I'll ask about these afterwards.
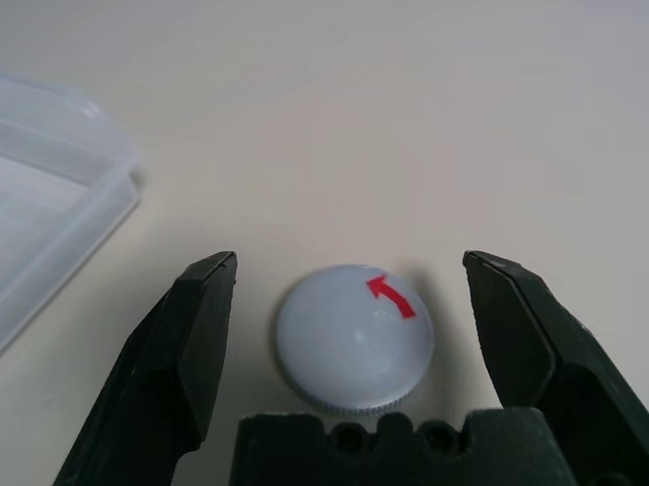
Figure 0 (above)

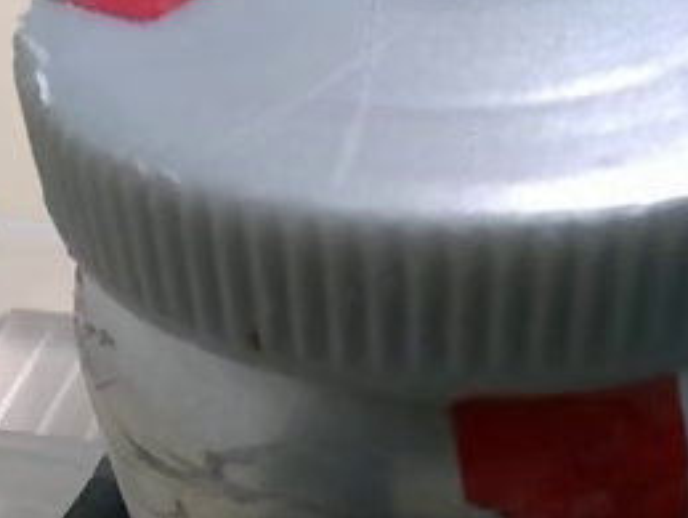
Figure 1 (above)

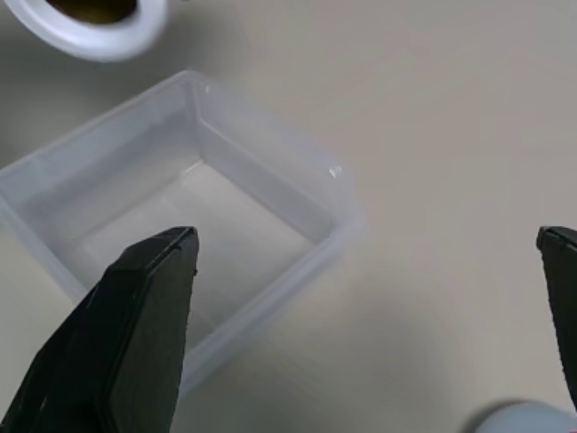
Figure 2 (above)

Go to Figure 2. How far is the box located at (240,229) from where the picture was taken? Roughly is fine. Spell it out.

twenty-six centimetres

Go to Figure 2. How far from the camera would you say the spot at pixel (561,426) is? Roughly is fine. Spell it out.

twenty centimetres

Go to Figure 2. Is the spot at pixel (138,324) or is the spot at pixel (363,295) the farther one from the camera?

the spot at pixel (363,295)

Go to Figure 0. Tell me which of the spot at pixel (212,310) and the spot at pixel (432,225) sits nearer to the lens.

the spot at pixel (212,310)

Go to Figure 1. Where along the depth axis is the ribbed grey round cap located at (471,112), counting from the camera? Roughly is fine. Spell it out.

six centimetres

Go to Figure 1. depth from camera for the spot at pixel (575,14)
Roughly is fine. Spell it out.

six centimetres

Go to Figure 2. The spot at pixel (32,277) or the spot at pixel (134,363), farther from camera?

the spot at pixel (32,277)

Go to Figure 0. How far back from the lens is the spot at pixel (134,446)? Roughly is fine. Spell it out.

seven centimetres

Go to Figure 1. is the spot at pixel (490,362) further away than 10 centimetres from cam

no

